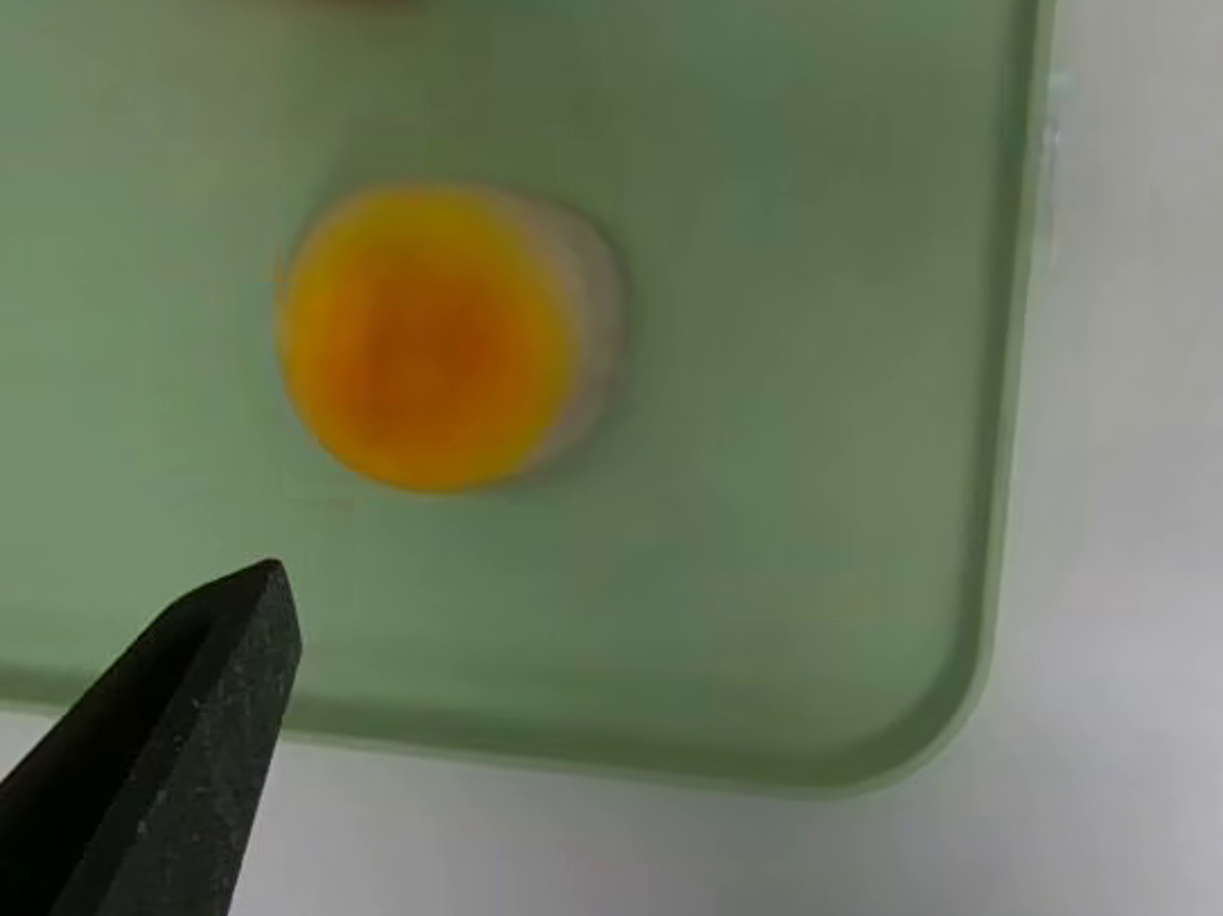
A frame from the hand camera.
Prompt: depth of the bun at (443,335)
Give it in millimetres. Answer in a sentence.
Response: Measured from the camera, the bun at (443,335) is 251 millimetres away.

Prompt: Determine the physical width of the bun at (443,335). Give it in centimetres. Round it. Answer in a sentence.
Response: In reality, the bun at (443,335) is 6 centimetres wide.

